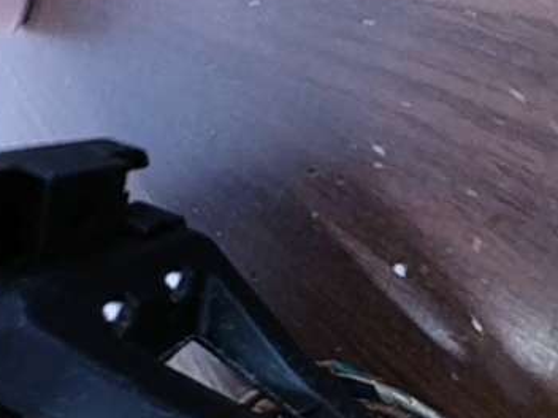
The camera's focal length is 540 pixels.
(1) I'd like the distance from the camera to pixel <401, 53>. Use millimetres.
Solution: 114 mm.
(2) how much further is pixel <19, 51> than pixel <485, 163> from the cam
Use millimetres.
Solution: 281 mm.
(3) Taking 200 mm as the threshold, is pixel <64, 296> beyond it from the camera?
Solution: No.
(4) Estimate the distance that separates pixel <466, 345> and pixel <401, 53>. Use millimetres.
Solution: 65 mm.
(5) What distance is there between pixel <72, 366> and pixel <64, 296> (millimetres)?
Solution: 13 mm.
